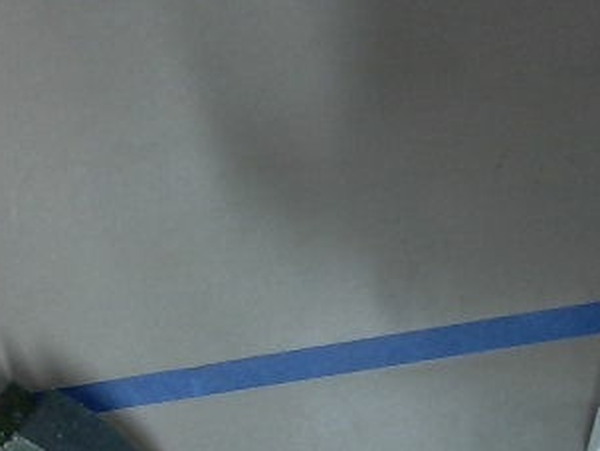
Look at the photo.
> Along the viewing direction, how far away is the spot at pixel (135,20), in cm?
I'd say 25.4 centimeters.
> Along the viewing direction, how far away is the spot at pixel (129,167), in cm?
I'd say 26.3 centimeters.
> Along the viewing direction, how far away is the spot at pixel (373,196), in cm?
I'd say 26.0 centimeters.
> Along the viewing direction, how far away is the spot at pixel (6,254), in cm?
I'd say 27.1 centimeters.
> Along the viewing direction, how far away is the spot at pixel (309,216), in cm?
I'd say 26.3 centimeters.
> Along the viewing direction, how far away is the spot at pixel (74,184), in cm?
I'd say 26.5 centimeters.
